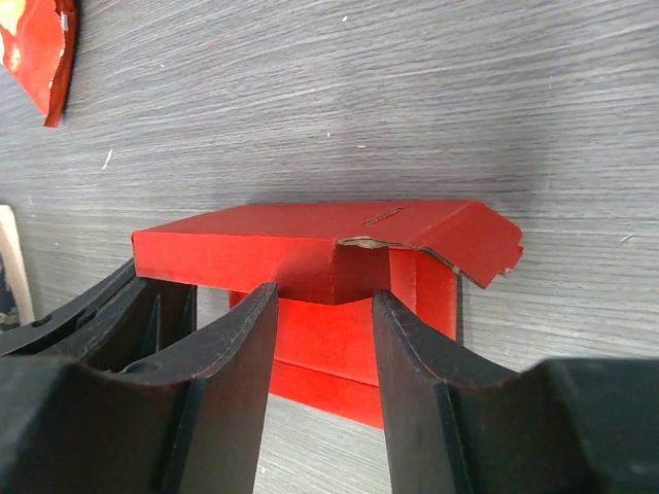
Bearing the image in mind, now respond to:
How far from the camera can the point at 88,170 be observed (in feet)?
1.223

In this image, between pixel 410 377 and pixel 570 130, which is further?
pixel 570 130

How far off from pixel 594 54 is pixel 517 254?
0.263 ft

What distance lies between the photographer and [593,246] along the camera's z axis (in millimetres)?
162

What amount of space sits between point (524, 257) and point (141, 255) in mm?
181

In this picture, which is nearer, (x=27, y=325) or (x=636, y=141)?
(x=636, y=141)

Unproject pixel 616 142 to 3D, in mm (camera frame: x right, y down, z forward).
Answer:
(108, -40, 151)

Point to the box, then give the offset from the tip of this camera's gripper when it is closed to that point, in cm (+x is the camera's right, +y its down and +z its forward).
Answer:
(309, 247), offset (-0.5, -1.8, -0.6)

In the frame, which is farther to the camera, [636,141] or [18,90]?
[18,90]

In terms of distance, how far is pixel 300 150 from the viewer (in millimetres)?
234

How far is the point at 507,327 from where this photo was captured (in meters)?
0.188

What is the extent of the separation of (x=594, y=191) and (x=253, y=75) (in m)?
0.191

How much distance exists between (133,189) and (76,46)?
135 millimetres

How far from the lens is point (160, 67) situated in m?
0.288

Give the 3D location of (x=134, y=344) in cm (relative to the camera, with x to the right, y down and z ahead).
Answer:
(-9.9, 4.9, 20.2)

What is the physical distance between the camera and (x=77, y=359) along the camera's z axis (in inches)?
6.68

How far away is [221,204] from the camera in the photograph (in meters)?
0.280

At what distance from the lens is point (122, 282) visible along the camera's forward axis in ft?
0.675
